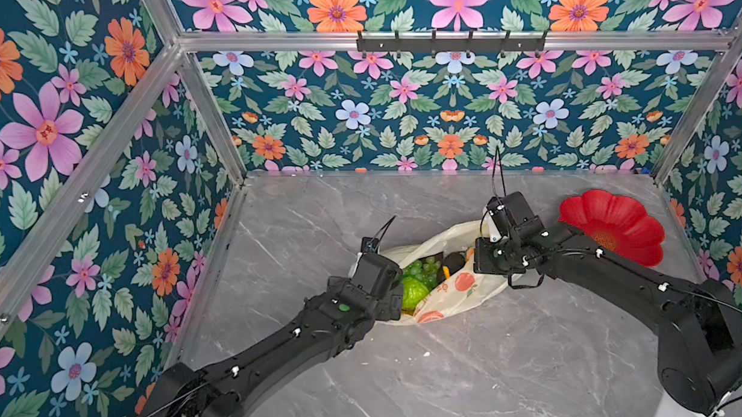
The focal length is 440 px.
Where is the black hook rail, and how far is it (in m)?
(434, 44), 0.944 m
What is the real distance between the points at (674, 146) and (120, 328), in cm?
133.4
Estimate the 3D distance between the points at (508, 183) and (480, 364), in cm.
52.1
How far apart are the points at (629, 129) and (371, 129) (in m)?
0.682
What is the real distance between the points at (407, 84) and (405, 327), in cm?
56.4
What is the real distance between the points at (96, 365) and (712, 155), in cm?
134.8
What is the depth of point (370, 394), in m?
0.866
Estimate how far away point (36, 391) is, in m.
0.644
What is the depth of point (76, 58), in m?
0.711
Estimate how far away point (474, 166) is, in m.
1.250
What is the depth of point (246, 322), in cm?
95.7
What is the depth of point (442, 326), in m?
0.944
